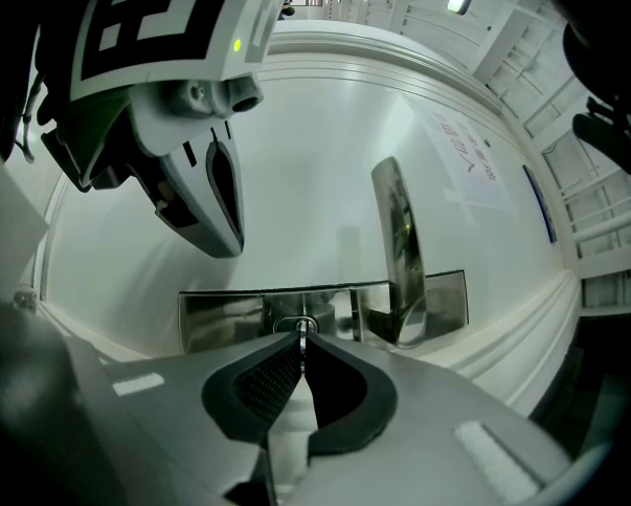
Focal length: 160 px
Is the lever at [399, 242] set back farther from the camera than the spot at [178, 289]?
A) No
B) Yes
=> A)
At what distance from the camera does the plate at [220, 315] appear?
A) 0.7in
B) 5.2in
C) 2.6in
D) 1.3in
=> B)
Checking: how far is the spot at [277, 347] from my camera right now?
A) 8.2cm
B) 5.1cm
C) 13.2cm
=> A)
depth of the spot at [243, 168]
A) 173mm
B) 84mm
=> A)
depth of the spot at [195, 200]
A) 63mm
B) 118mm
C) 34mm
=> A)
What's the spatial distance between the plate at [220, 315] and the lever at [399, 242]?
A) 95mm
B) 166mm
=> B)
